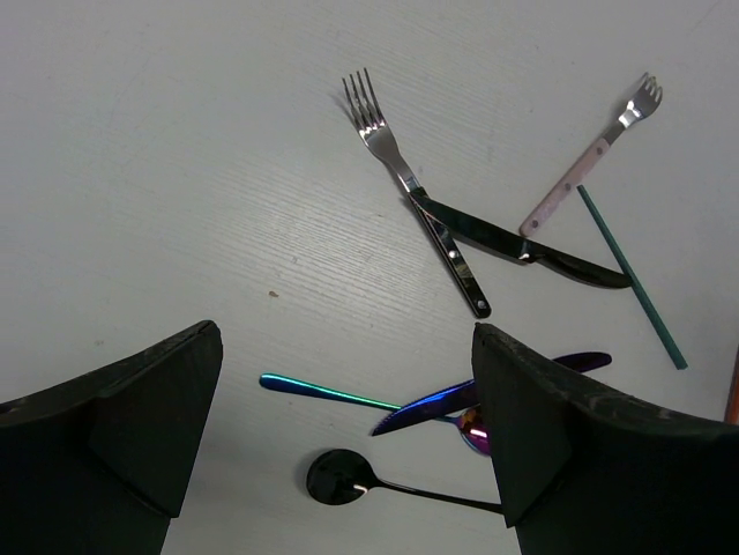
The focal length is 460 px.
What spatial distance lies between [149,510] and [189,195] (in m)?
0.261

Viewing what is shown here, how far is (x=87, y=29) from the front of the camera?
1.044 feet

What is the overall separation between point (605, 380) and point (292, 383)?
0.266 m

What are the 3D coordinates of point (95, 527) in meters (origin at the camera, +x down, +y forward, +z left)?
(0.045, 0.082, 0.049)

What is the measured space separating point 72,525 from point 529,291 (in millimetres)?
357

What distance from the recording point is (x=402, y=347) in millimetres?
349

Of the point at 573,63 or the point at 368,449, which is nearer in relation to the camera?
the point at 368,449

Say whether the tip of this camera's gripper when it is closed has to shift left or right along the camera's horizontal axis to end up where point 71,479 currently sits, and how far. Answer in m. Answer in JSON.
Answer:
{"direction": "left", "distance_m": 0.043}

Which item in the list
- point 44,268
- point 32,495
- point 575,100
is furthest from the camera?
point 575,100

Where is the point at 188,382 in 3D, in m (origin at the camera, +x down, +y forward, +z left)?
(0.027, 0.123, 0.047)

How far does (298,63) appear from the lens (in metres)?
0.350

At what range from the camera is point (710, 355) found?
41.3 centimetres

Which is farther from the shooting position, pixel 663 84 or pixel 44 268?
pixel 663 84

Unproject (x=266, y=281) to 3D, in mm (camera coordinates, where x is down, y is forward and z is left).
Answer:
(0, 331, 69)

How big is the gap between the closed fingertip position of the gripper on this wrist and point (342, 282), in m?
0.194

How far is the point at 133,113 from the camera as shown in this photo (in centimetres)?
32.0

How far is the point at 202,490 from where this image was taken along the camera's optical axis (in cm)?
31.0

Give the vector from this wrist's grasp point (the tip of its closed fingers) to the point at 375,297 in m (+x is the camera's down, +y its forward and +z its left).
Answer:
(-0.005, 0.198, -0.017)

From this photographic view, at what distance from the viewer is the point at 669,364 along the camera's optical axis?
15.84 inches

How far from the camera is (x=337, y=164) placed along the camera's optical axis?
0.350 meters

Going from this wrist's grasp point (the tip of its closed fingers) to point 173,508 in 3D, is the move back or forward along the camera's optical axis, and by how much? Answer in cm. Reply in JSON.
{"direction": "back", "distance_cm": 3.5}

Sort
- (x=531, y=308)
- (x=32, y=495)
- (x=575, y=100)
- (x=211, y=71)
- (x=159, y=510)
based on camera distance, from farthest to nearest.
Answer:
(x=575, y=100)
(x=531, y=308)
(x=211, y=71)
(x=159, y=510)
(x=32, y=495)

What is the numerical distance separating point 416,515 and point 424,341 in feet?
0.429

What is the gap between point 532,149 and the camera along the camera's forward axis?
0.389 m

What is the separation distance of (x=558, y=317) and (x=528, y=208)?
0.095 metres

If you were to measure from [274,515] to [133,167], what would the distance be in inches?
10.44

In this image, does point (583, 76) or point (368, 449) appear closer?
point (368, 449)
